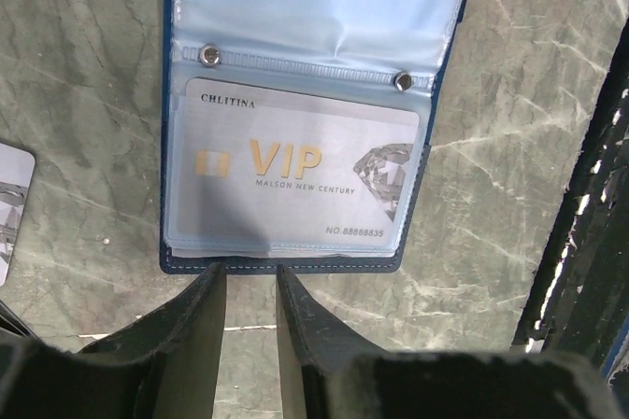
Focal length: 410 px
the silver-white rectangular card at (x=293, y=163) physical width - 5.8 cm
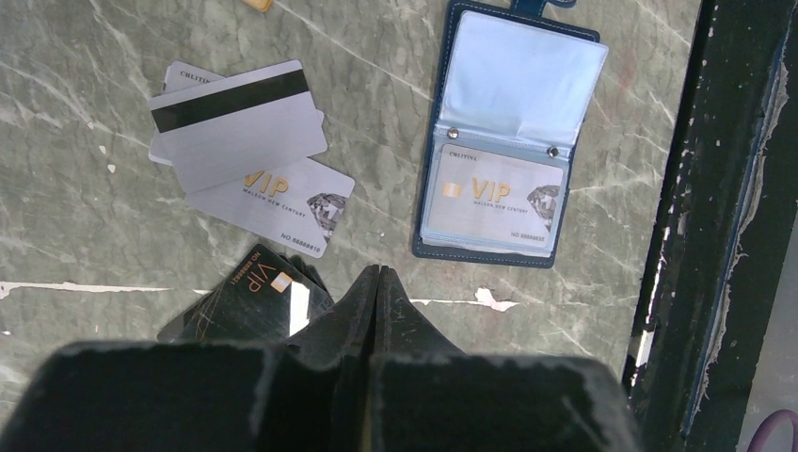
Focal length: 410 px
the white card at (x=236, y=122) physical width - 5.1 cm
